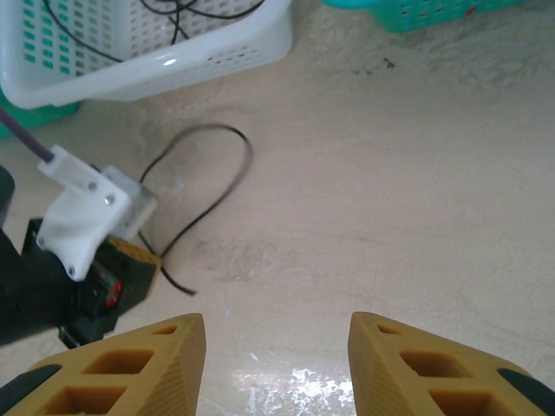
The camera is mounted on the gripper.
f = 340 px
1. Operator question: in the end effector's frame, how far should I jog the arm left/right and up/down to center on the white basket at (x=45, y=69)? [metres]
left 0.204m and up 0.046m
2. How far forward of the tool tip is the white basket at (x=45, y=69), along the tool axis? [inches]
roughly 9.7in
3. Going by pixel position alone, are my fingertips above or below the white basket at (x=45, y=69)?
below
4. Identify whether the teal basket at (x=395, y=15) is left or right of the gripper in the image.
right
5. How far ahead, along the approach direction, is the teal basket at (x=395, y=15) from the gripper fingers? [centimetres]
roughly 18.9cm
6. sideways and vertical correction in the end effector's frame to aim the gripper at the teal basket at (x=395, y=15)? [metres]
right 0.077m and up 0.084m
